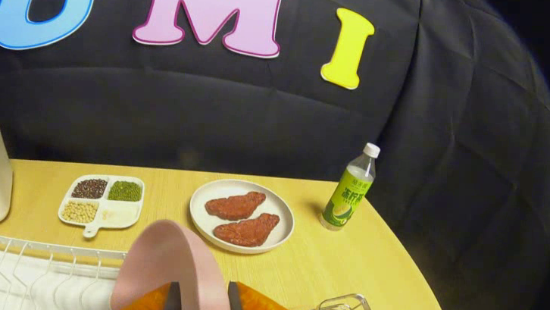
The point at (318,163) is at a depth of 80.6 centimetres.
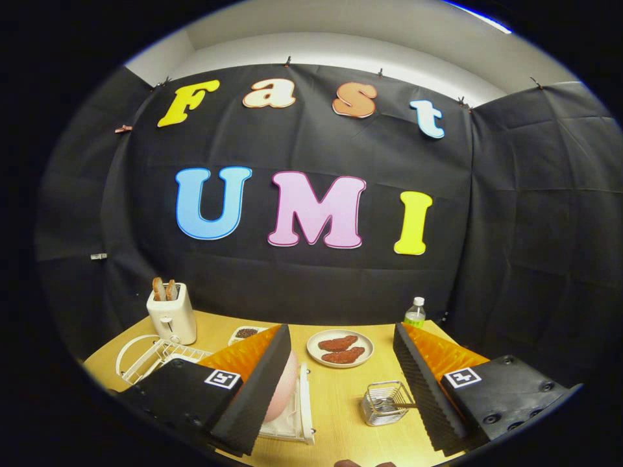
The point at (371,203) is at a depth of 75.0 centimetres.
